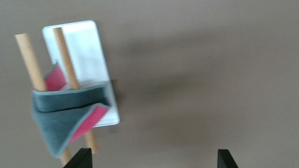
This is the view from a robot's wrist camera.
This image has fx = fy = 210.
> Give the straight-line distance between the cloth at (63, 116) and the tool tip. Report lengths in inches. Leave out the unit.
9.4
